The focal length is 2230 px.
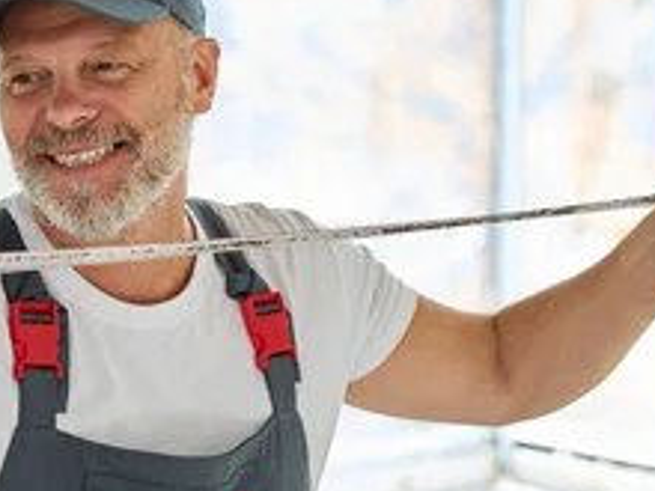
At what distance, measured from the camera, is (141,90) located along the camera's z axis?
2480mm

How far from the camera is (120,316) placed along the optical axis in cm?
228

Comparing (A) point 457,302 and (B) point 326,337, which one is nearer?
(B) point 326,337

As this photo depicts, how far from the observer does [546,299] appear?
2.34 metres

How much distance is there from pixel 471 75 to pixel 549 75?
0.80 feet

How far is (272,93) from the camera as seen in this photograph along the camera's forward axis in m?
6.46

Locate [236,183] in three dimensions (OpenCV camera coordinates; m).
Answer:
(-0.26, -0.18, 6.42)

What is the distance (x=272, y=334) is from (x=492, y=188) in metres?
4.80

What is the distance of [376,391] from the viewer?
2.52 m

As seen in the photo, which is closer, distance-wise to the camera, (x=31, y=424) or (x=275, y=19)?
(x=31, y=424)

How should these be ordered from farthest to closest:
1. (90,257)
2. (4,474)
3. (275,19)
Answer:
1. (275,19)
2. (4,474)
3. (90,257)

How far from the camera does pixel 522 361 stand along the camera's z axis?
2.38 m

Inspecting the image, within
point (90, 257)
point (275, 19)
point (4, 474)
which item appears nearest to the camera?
point (90, 257)

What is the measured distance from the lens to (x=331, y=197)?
6.66 metres

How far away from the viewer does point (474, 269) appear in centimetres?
701

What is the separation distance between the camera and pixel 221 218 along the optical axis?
252 cm

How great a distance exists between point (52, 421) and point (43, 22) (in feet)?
1.53

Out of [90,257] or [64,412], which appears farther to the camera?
[64,412]

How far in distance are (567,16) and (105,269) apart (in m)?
4.71

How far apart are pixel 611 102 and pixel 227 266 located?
4.57 metres

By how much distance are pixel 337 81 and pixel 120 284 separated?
14.1 feet

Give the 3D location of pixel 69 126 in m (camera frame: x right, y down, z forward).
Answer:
(-0.28, -0.13, 2.40)

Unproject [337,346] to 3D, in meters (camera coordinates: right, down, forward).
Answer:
(0.01, 0.11, 2.43)
